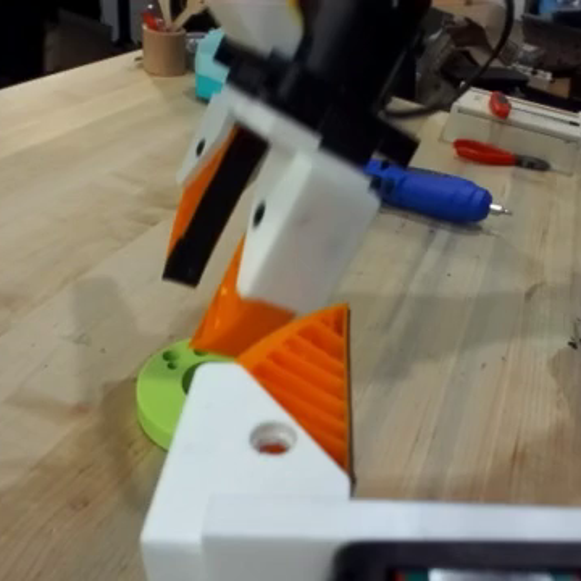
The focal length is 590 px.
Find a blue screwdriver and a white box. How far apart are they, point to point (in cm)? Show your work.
Blue screwdriver: pixel (431, 192), depth ≈ 58.9 cm
White box: pixel (520, 126), depth ≈ 81.9 cm
Gap across the image ≈ 20.6 cm
Depth gap = 81.9 - 58.9 = 23.0 cm
Total distance = sqrt(gap across the image^2 + depth gap^2) = sqrt(20.6^2 + 23.0^2) = 30.9 cm
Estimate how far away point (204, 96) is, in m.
0.76
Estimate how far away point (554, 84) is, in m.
1.10
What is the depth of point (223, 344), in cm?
23.3
